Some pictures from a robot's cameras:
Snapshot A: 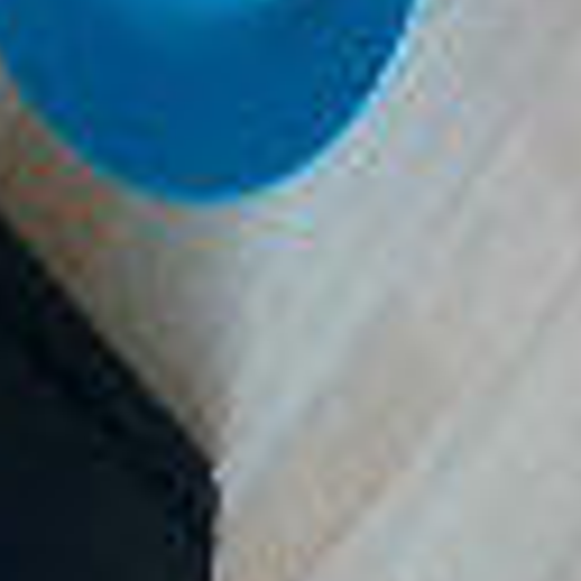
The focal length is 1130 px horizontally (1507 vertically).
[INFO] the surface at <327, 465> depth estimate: 35.7cm.
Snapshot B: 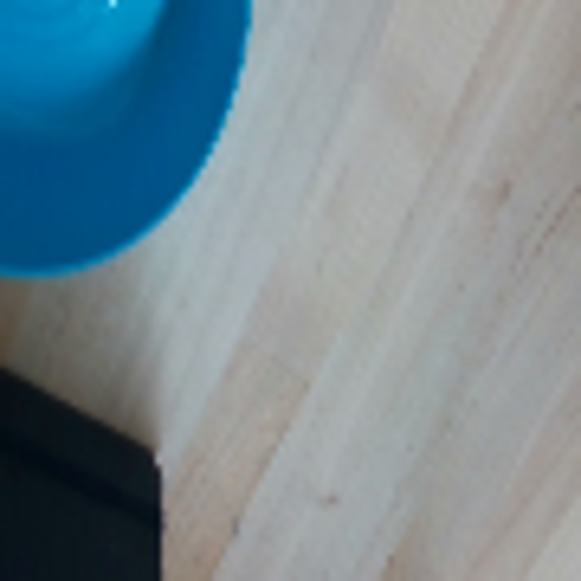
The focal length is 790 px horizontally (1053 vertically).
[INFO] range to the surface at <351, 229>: 28.3cm.
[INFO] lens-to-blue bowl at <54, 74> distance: 24.7cm.
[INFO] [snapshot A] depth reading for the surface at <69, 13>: 30.2cm.
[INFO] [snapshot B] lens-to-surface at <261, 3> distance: 25.1cm.
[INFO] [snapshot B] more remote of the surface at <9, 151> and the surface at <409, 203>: The surface at <409, 203>.
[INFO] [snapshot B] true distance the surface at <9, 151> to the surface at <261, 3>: 8.3cm.
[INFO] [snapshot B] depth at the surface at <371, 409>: 31.1cm.
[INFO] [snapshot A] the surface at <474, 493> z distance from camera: 35.9cm.
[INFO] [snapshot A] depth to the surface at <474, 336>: 34.3cm.
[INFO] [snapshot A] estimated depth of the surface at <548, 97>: 32.2cm.
